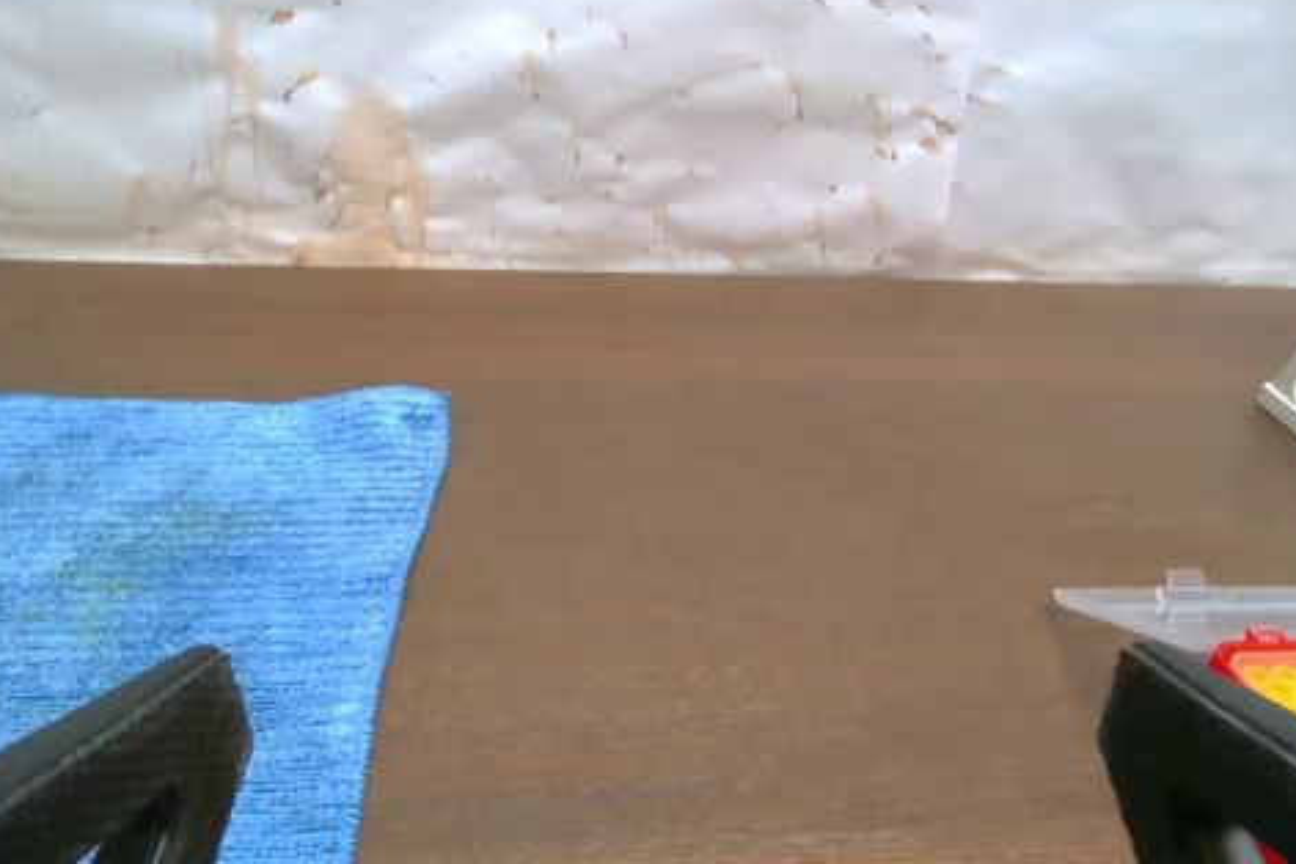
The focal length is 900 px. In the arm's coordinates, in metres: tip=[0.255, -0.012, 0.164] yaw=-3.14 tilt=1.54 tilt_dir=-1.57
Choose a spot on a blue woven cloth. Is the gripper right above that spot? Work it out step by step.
Blue woven cloth: at (45, 537)
Spot straight below the gripper: below the picture
Offset right in the picture ≈ -0.250 m
Offset up in the picture ≈ 0.198 m
Picture right, in the arm's axes = (cos(yaw), sin(yaw)) = (cos(-3.14), sin(-3.14)) = (-1.000, -0.002)
Picture up, in the arm's axes = (-sin(yaw), cos(yaw)) = (0.002, -1.000)
Move = offset right * picture right + offset up * picture up = -0.250 * (-1.000, -0.002) + 0.198 * (0.002, -1.000) = (0.250, -0.198) m
New position = tip + move = (0.255, -0.012) + (0.250, -0.198) = (0.505, -0.210) m
Length of the move = sqrt(0.250^2 + (-0.198)^2) = 0.319 m
Lined up (within 0.02 m)? 0.319 >= 0.02, so no
